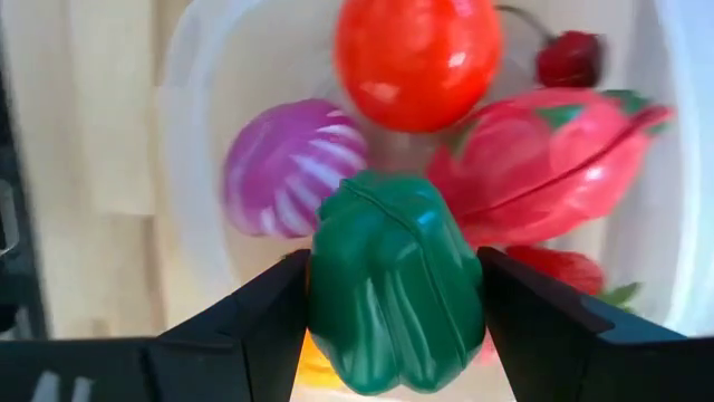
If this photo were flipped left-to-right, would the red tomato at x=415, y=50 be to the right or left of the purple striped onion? left
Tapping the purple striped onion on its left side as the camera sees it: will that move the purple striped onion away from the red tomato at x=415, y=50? no
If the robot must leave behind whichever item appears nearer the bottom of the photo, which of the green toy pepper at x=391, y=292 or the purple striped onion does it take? the purple striped onion
